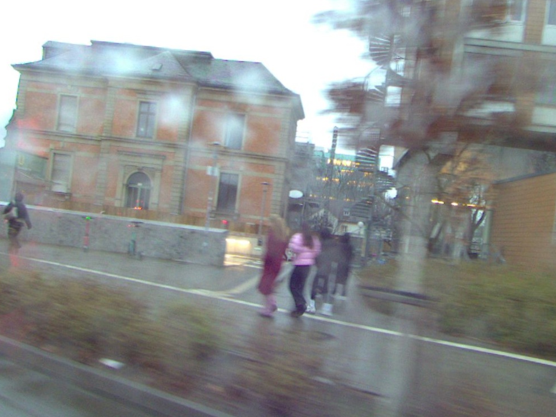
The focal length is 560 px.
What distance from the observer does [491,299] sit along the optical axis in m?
10.2

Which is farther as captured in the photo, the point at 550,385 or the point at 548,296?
the point at 548,296

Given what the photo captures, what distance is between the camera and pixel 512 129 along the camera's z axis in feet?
15.2

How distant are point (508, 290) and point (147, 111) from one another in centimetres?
3335

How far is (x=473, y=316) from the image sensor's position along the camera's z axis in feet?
33.5

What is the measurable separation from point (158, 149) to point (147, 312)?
33257 millimetres

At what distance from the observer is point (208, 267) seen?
1969 centimetres

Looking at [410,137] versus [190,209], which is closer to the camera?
[410,137]

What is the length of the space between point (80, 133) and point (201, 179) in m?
9.40

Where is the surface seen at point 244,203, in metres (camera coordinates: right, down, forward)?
(-2.37, -0.27, 39.29)

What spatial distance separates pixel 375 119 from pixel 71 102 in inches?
1585

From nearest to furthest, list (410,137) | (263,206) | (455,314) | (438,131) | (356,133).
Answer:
(438,131)
(410,137)
(356,133)
(455,314)
(263,206)

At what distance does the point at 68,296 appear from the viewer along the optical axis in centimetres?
620

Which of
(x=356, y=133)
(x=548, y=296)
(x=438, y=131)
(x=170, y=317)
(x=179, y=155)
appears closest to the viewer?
(x=438, y=131)

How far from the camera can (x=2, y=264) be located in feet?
29.5

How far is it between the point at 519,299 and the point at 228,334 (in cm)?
597

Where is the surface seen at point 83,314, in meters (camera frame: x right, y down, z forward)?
(-2.02, 1.07, 5.80)

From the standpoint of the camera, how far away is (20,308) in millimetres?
6534

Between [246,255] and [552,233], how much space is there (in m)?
16.2

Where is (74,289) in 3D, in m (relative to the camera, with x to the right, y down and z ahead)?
(-2.42, 0.94, 6.66)

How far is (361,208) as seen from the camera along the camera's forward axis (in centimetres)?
3520

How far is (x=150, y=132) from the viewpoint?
48067 millimetres

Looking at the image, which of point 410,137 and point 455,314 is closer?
point 410,137
